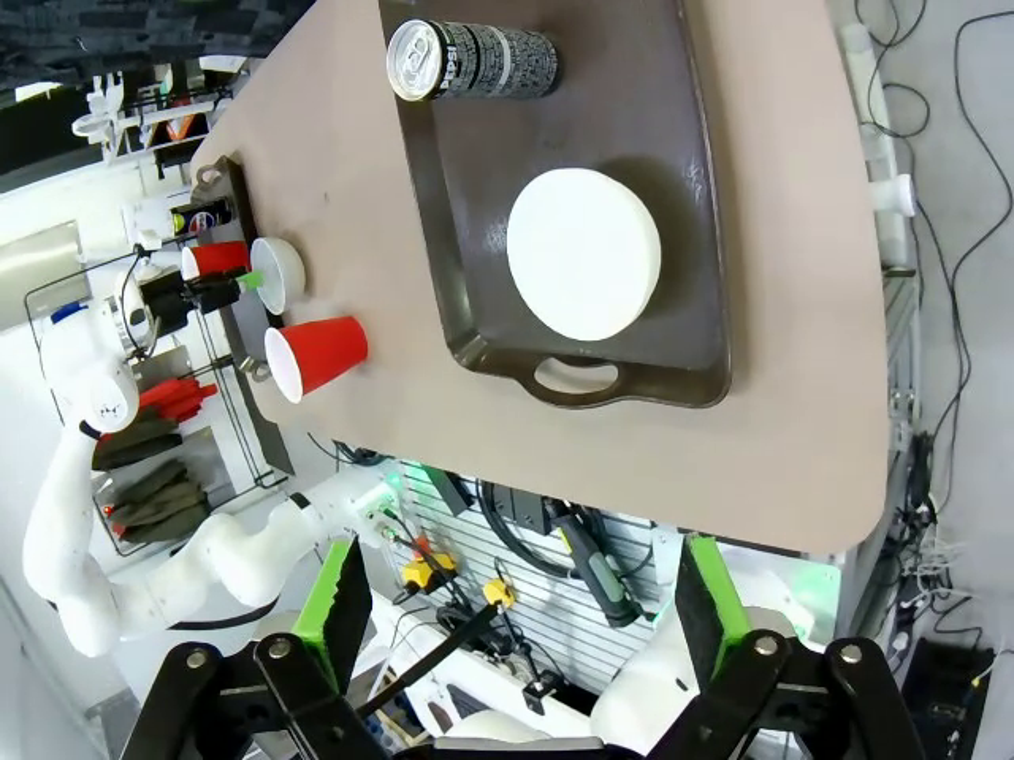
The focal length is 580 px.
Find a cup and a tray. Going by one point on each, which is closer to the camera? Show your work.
Cup: pixel (314, 352), depth ≈ 65.8 cm
Tray: pixel (625, 114), depth ≈ 34.8 cm
Depths: 34.8 < 65.8
Closer: tray
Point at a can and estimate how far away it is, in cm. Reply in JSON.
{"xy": [438, 59], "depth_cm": 28.8}
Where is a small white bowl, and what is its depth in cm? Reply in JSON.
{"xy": [276, 260], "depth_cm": 71.6}
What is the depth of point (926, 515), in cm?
105.6
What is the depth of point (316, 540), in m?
1.035
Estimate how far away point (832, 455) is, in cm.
33.2
